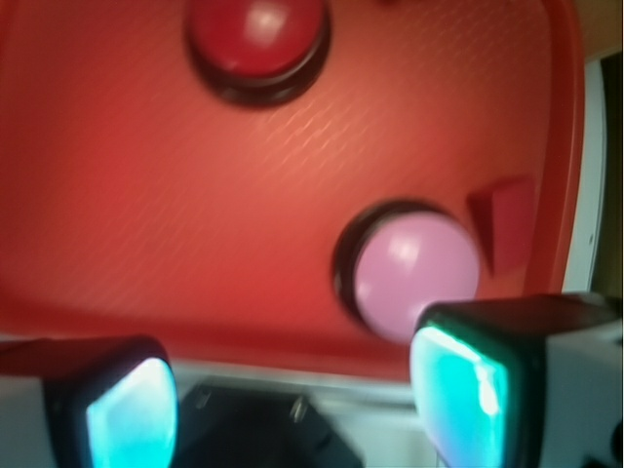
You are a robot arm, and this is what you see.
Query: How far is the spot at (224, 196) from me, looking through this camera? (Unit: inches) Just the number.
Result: 8.5
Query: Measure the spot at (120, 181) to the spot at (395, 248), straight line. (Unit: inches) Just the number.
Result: 7.2
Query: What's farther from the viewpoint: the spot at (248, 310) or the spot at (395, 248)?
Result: spot at (248, 310)
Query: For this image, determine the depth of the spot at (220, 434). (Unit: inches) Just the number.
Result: 7.7
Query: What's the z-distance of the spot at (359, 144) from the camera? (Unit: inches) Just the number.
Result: 8.5
